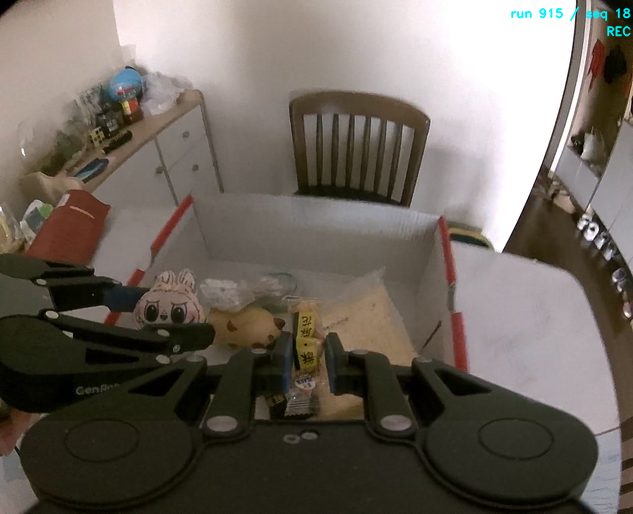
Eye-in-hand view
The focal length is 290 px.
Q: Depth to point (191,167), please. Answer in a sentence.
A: The estimated depth of point (191,167) from the camera is 94.0 cm.
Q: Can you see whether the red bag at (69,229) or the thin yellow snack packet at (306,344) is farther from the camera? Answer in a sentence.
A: Of the red bag at (69,229) and the thin yellow snack packet at (306,344), the one farther from the camera is the red bag.
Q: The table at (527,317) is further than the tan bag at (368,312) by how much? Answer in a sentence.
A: Seen from the camera, the table at (527,317) lies further off than the tan bag at (368,312) by about 6.7 cm.
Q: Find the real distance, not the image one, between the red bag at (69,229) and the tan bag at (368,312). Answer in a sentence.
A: The real-world distance between the red bag at (69,229) and the tan bag at (368,312) is approximately 49.7 cm.
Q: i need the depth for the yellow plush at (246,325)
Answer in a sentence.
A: The distance from the camera to the yellow plush at (246,325) comes out to 27.1 cm.
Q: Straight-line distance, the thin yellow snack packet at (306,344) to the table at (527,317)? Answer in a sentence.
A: Between the thin yellow snack packet at (306,344) and the table at (527,317), the distance is 33.4 cm.
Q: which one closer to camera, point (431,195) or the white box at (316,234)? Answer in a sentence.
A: The nearer to the camera, of point (431,195) and the white box at (316,234), is the white box at (316,234).
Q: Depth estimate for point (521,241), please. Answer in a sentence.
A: Judging by eye, point (521,241) is 149.7 cm from the camera.
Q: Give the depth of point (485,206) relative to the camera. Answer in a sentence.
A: Along the camera's viewing axis, point (485,206) is 103.0 cm out.
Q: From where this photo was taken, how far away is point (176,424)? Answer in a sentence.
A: In camera coordinates, point (176,424) has a depth of 5.2 cm.
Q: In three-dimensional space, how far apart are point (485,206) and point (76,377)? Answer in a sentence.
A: The segment joining point (485,206) and point (76,377) has a length of 127.7 cm.
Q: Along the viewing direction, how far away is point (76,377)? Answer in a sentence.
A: Point (76,377) is at a depth of 7.6 cm.
